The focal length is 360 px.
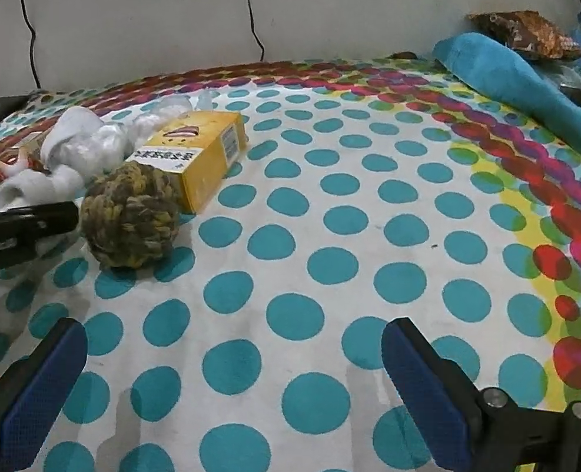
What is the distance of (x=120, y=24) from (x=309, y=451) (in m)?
0.56

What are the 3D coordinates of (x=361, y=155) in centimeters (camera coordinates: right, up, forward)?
(5.0, 5.5, 24.6)

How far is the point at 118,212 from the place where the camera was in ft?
0.50

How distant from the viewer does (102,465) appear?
101 mm

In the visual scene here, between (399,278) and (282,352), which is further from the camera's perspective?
(399,278)

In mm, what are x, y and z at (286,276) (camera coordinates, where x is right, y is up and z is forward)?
(-1, -19, 170)

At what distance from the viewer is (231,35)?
0.43 metres

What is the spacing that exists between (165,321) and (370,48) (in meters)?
0.43

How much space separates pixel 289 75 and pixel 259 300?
32.2cm

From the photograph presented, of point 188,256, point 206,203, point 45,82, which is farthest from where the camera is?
point 45,82

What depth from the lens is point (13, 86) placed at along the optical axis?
48.7 cm

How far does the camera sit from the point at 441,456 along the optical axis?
71 mm

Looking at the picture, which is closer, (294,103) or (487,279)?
(487,279)

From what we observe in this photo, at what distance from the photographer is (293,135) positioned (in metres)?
0.28

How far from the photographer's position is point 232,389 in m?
0.13

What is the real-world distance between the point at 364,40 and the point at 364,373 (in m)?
0.43

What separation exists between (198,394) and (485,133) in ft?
0.92

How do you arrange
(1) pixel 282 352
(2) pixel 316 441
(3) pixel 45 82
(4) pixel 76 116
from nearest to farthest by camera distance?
(2) pixel 316 441 < (1) pixel 282 352 < (4) pixel 76 116 < (3) pixel 45 82

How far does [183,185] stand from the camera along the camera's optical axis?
19.7 centimetres

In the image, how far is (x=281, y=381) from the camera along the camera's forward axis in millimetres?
130

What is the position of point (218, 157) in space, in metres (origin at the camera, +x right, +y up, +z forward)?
(-0.046, 0.051, 0.229)

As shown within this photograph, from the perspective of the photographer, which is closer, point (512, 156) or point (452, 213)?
point (452, 213)

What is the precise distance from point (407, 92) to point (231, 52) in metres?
0.26
